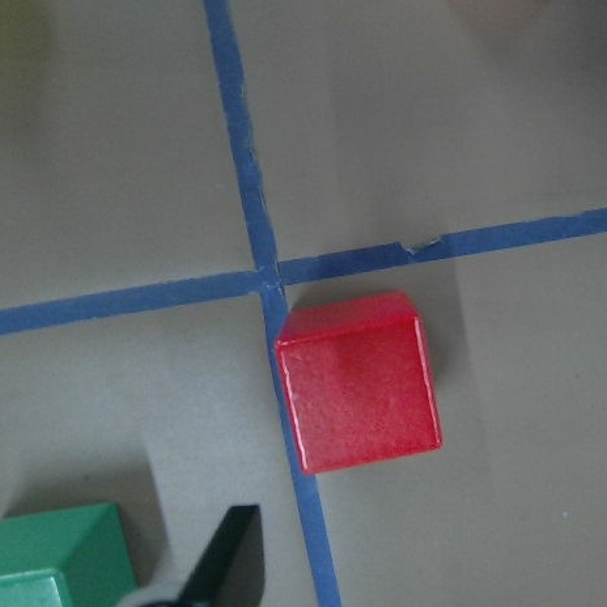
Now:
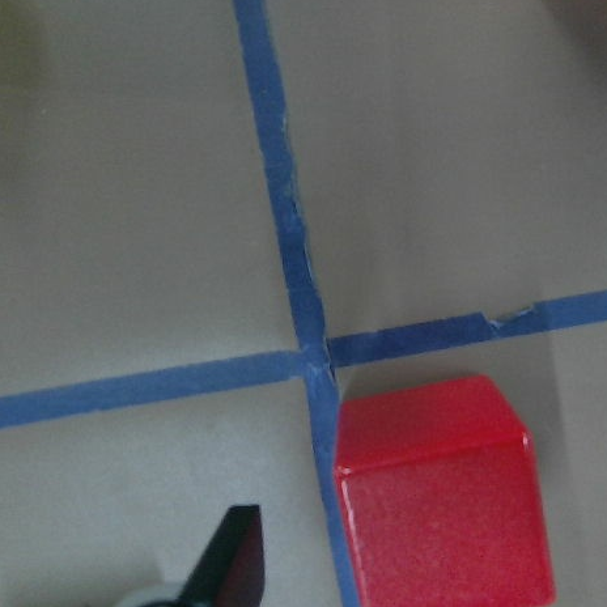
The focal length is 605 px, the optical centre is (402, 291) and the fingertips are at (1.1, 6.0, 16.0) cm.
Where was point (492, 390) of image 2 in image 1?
[404, 299]
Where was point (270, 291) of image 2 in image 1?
[232, 223]
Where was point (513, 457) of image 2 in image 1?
[407, 333]
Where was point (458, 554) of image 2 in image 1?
[368, 406]
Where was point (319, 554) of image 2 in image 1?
[274, 435]
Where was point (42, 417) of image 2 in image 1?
[52, 323]
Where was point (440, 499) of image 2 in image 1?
[354, 364]
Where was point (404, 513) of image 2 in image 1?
[327, 375]
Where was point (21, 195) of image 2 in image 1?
[35, 146]
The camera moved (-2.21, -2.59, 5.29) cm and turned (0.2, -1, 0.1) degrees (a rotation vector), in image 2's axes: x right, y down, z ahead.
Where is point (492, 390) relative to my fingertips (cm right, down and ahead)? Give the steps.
In image 1: (404, 299)
Lens distortion: small
Corrected for the turn = (404, 299) rotated by (-0.2, 1, -0.1) degrees = (415, 301)
Shift in y = 301 - 390 = -89 px
Pixels from centre = 301 - 291 = 10 px
Depth = (focal length * move down - pixels from centre * move ahead) / shift = (605 * (-2.59) - 10 * 5.29) / (-89) = (-1566.95 - 52.9) / (-89) = -1619.85 / (-89) = 18.2 cm
Right of the camera = (x - centre x) * depth / focal length = (492 - 402) * 18.2 / 605 = 2.7 cm
Down from the camera = (y - centre y) * depth / focal length = (390 - 291) * 18.2 / 605 = 3.0 cm
Offset = (right, down, depth) - fingertips = (2.7, 3.0, 18.2) - (1.1, 6.0, 16.0) = (1.6, -3.0, 2.2) cm
Is that point where the fingertips would close? no
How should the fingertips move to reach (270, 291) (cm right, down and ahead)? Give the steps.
In image 1: (232, 223)
Lens distortion: small
Corrected for the turn = (232, 223) rotated by (-0.2, 1, -0.1) degrees = (243, 226)
Shift in y = 226 - 291 = -65 px
Pixels from centre = 226 - 291 = -65 px
Depth = (focal length * move down - pixels from centre * move ahead) / shift = (605 * (-2.59) - (-65) * 5.29) / (-65) = (-1566.95 - (-343.85)) / (-65) = -1223.1 / (-65) = 18.8 cm
Right of the camera = (x - centre x) * depth / focal length = (270 - 402) * 18.8 / 605 = -4.1 cm
Down from the camera = (y - centre y) * depth / focal length = (291 - 291) * 18.8 / 605 = 0.0 cm
Offset = (right, down, depth) - fingertips = (-4.1, 0.0, 18.8) - (1.1, 6.0, 16.0) = (-5.2, -6.0, 2.8) cm
Is that point where the fingertips would close? no
